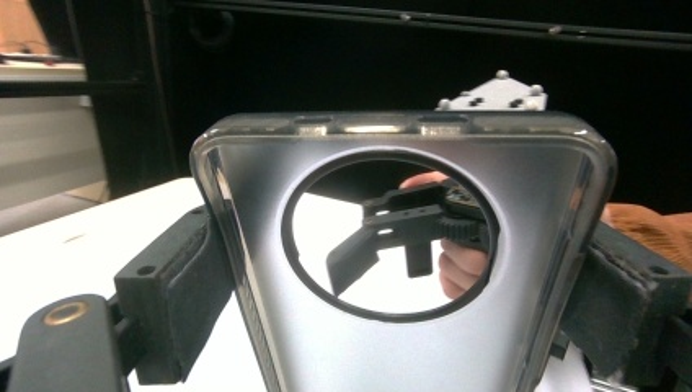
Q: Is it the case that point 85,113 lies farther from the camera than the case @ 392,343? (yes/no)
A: Yes.
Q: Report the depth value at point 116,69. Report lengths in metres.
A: 1.206 metres.
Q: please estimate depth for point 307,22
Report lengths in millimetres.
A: 1248 millimetres.
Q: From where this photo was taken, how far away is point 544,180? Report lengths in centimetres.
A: 6.5 centimetres.
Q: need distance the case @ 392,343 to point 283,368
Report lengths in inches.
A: 1.2 inches.
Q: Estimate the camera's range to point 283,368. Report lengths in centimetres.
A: 9.2 centimetres.
